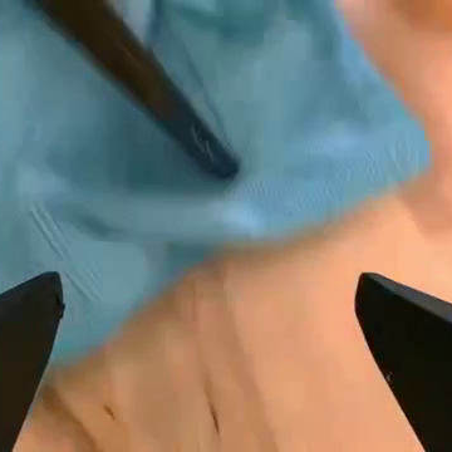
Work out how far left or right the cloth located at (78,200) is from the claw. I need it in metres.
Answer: left 0.058
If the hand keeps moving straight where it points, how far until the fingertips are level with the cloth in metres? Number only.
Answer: 0.083
